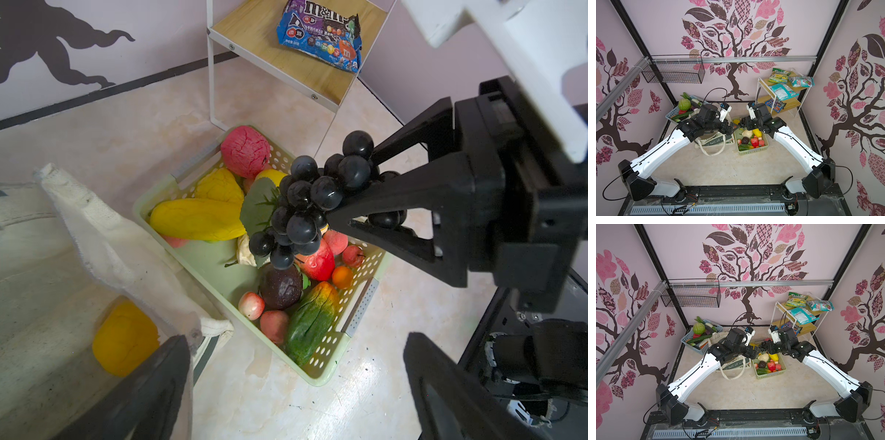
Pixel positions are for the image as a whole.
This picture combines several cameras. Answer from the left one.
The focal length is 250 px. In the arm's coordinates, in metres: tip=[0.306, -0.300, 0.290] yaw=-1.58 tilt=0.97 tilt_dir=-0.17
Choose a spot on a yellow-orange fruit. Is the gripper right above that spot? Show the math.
Yellow-orange fruit: pixel (125, 339)
Going straight down, the gripper lands at: (246, 348)
Offset right in the image ≈ -0.127 m
Offset up in the image ≈ 0.009 m
Image right, in the arm's axes = (cos(yaw), sin(yaw)) = (cos(-1.58), sin(-1.58)) = (-0.009, -1.000)
Image up, in the arm's axes = (-sin(yaw), cos(yaw)) = (1.000, -0.009)
Move = offset right × image right + offset up × image up = -0.127 × (-0.009, -1.000) + 0.009 × (1.000, -0.009) = (0.010, 0.127) m
New position = tip + move = (0.306, -0.300) + (0.010, 0.127) = (0.316, -0.173) m
Distance to move = √(0.010² + 0.127²) = 0.127 m
Lined up (within 0.02 m)? 0.127 ≥ 0.02, so no
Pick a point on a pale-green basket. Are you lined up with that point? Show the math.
Pale-green basket: pixel (319, 376)
Going straight down, the gripper lands at: (246, 348)
Offset right in the image ≈ 0.076 m
Offset up in the image ≈ -0.026 m
Image right, in the arm's axes = (cos(yaw), sin(yaw)) = (cos(-1.58), sin(-1.58)) = (-0.009, -1.000)
Image up, in the arm's axes = (-sin(yaw), cos(yaw)) = (1.000, -0.009)
Move = offset right × image right + offset up × image up = 0.076 × (-0.009, -1.000) + (-0.026) × (1.000, -0.009) = (-0.027, -0.076) m
New position = tip + move = (0.306, -0.300) + (-0.027, -0.076) = (0.279, -0.376) m
Distance to move = √((-0.027)² + (-0.076)²) = 0.081 m
Lined up (within 0.02 m)? 0.081 ≥ 0.02, so no
